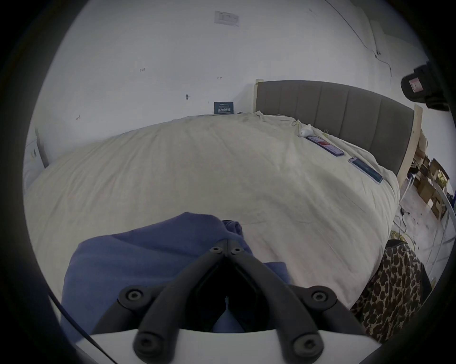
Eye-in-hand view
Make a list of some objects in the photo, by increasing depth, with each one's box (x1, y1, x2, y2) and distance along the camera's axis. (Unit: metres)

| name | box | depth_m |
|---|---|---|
| purple smartphone | [306, 136, 344, 156] | 0.404 |
| dark blue box | [214, 102, 234, 114] | 1.041 |

